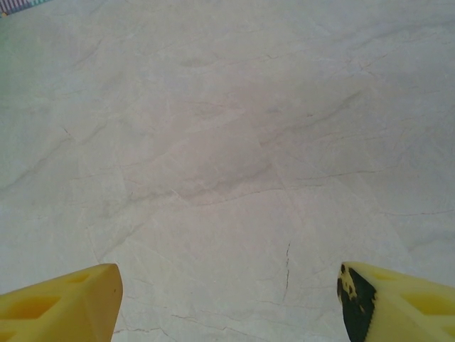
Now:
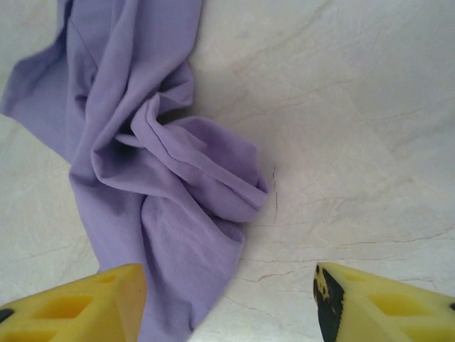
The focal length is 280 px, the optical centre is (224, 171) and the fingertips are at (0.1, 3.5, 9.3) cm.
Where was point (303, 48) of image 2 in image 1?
[329, 132]
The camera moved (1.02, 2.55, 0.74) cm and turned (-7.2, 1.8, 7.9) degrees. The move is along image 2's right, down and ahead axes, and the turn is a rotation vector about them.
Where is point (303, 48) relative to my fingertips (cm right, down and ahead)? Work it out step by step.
Match in image 1: (329, 132)
Lens distortion: small
Without the rotation = (329, 132) rotated by (7.2, -1.8, -7.9) degrees = (313, 82)
Parallax in y = 82 - 48 = 34 px
Pixels from centre = 82 - 171 = -89 px
Depth = (focal length * move down - pixels from centre * move ahead) / parallax = (280 * 2.55 - (-89) * 0.74) / 34 = (714 - (-65.86)) / 34 = 779.86 / 34 = 22.9 cm
Right of the camera = (x - centre x) * depth / focal length = (303 - 224) * 22.9 / 280 = 6.5 cm
Down from the camera = (y - centre y) * depth / focal length = (48 - 171) * 22.9 / 280 = -10.1 cm
From the fingertips = (right, down, depth) - fingertips = (6.5, -10.1, 22.9) - (0.1, 3.5, 9.3) = (6.4, -13.6, 13.6) cm
Between the fingers? no
